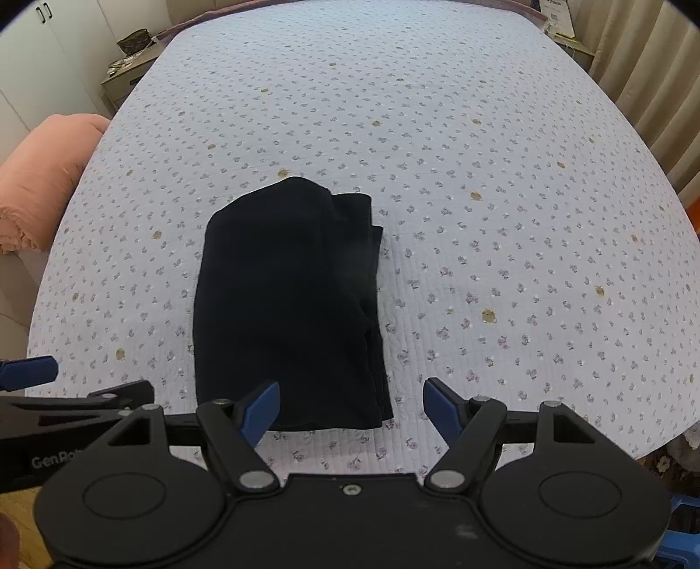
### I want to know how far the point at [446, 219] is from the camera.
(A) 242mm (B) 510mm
(B)

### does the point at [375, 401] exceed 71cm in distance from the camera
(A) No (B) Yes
(A)

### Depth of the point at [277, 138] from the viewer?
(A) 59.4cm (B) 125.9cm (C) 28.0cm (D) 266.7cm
(A)

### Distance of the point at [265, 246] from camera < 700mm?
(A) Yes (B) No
(A)

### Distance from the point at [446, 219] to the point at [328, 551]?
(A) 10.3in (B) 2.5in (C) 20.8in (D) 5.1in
(C)

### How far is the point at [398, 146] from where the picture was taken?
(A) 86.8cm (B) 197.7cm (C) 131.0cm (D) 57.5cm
(D)

